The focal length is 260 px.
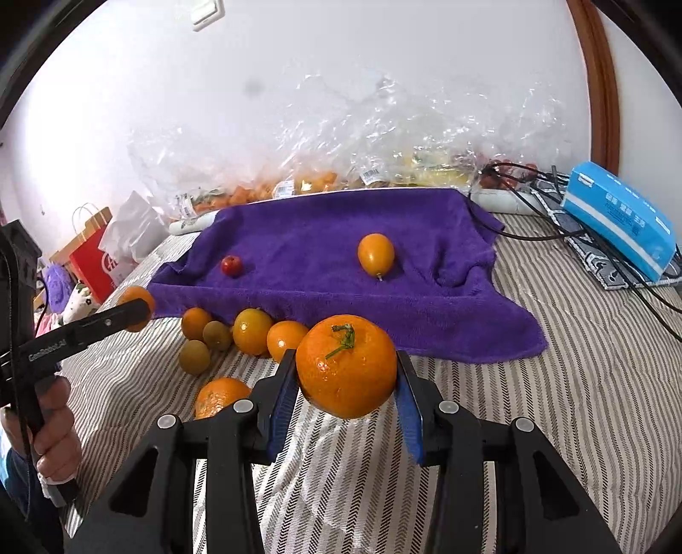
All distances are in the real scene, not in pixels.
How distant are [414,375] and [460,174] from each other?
0.285 m

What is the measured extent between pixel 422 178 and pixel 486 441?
0.320 meters

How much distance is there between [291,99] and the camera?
383mm

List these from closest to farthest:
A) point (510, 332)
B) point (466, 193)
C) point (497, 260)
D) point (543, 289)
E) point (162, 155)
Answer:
point (510, 332) < point (543, 289) < point (497, 260) < point (466, 193) < point (162, 155)

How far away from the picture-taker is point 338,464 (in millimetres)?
118

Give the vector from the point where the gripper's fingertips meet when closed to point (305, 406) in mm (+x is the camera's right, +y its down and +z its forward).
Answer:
(-26, 36, 22)

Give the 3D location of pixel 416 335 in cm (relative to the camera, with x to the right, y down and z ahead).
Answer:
(4.4, 2.9, 16.0)

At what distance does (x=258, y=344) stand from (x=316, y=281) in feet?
0.286

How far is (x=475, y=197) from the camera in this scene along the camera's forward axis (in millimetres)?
284

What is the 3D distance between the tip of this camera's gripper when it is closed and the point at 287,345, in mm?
50

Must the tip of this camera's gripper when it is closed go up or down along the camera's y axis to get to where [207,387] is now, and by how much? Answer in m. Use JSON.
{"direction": "down", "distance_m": 0.023}

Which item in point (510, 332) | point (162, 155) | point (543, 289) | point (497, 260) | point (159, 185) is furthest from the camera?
point (159, 185)

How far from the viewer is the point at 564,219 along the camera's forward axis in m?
0.221

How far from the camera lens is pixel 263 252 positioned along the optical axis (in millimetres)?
312

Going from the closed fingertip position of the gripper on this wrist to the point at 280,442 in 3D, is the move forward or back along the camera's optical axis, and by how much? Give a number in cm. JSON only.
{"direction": "back", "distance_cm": 5.7}

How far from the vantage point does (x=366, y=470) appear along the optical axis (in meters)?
0.113

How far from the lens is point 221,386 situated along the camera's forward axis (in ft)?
0.442

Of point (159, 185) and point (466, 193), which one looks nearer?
point (466, 193)

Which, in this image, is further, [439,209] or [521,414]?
[439,209]

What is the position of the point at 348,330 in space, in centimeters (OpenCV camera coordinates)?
(0.1, 1.6, 10.1)

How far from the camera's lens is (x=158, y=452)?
4.8cm

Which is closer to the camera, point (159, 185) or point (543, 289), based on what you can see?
point (543, 289)

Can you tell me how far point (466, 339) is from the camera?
148 millimetres

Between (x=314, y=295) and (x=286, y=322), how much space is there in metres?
0.027

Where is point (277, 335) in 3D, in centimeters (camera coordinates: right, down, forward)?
(-4.5, 3.0, 16.7)

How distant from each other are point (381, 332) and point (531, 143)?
1.471 ft

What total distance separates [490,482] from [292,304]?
0.167 meters
